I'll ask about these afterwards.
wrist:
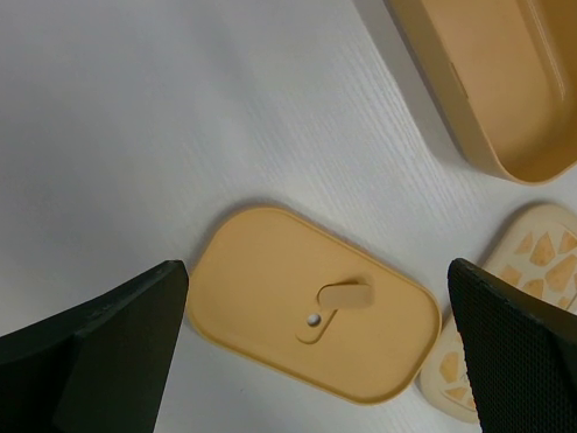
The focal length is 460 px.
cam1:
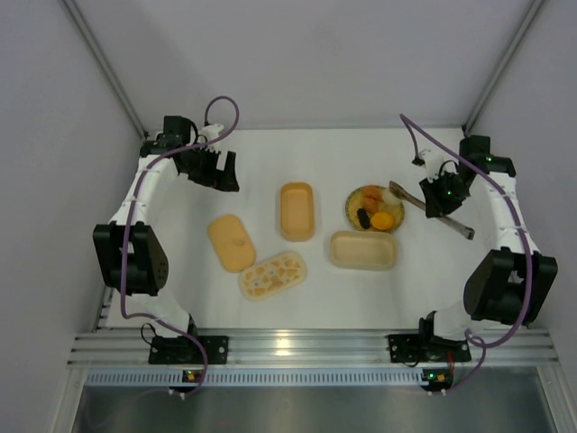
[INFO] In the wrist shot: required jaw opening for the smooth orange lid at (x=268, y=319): 10.3 centimeters.
